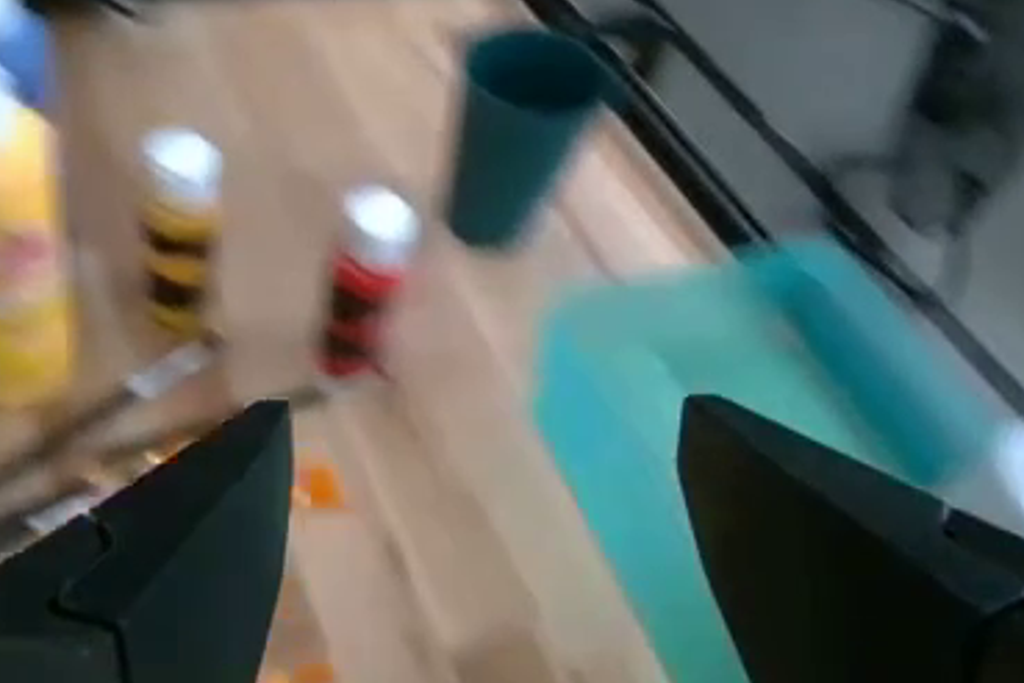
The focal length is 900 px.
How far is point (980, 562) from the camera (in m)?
0.065
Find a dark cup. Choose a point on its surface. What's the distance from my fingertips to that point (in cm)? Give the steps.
Where the fingertips would meet: pixel (505, 428), depth ≈ 10.9 cm
Dark cup: pixel (531, 76), depth ≈ 49.6 cm
Forward = object depth - fingertip depth = 49.6 - 10.9 = 38.7 cm
Right of the fingertips ≈ 5.2 cm
Down from the fingertips ≈ -12.8 cm
Straight-line distance = sqrt(forward^2 + right^2 + down^2) = sqrt(38.7^2 + 5.2^2 + (-12.8)^2) = 41.1 cm
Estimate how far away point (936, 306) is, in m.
1.892
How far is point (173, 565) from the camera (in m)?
0.066
